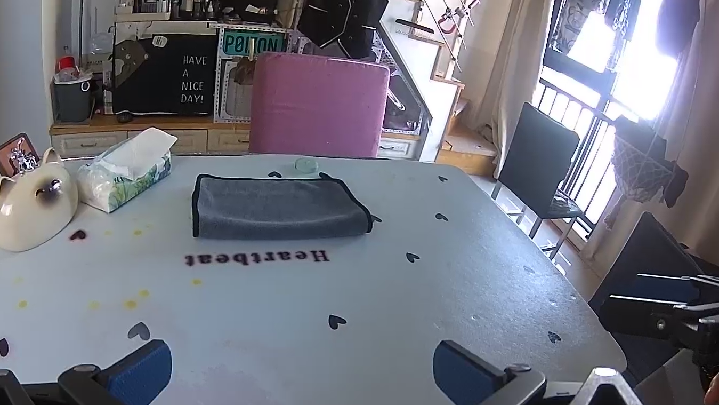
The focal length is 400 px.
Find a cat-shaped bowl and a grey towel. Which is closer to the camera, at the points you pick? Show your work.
Cat-shaped bowl: pixel (26, 209), depth ≈ 49.2 cm
Grey towel: pixel (230, 207), depth ≈ 67.3 cm
Compare the depths: 49.2 < 67.3
Closer: cat-shaped bowl
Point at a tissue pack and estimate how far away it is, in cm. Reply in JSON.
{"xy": [136, 164], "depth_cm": 65.5}
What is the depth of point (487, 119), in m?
2.983
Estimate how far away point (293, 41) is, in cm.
200.3
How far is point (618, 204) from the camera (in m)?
1.755
